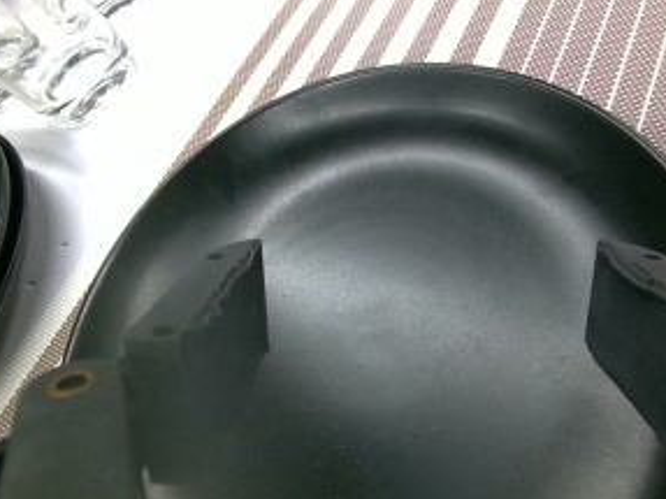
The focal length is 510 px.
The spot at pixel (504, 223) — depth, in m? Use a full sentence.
In this image, the depth of the spot at pixel (504, 223) is roughly 0.169 metres.

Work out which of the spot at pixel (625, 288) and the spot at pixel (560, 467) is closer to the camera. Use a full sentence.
Of the spot at pixel (625, 288) and the spot at pixel (560, 467), the one in front from the camera's view is the spot at pixel (625, 288).

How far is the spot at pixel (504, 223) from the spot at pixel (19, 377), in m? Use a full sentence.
The actual distance between the spot at pixel (504, 223) and the spot at pixel (19, 377) is close to 0.209 metres.

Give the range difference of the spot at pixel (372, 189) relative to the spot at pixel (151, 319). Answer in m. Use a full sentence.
Along the optical axis, the spot at pixel (372, 189) is offset behind the spot at pixel (151, 319) by 0.122 metres.

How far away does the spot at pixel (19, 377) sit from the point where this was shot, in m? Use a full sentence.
Seen from the camera, the spot at pixel (19, 377) lies at a depth of 0.227 metres.

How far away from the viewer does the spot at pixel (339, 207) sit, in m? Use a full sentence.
The spot at pixel (339, 207) appears at a camera distance of 0.198 metres.

